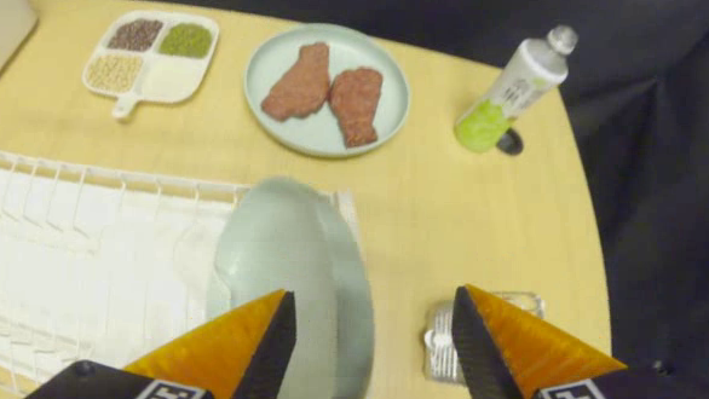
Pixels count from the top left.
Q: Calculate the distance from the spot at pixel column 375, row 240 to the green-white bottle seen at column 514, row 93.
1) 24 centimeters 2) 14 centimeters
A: 1) 24 centimeters
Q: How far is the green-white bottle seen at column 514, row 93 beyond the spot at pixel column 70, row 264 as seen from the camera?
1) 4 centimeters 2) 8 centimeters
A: 2) 8 centimeters
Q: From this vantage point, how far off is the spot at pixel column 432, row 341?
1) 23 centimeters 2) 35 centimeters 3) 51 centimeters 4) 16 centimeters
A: 2) 35 centimeters
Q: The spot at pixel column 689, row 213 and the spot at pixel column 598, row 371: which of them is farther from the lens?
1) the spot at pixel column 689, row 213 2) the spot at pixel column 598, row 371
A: 1) the spot at pixel column 689, row 213
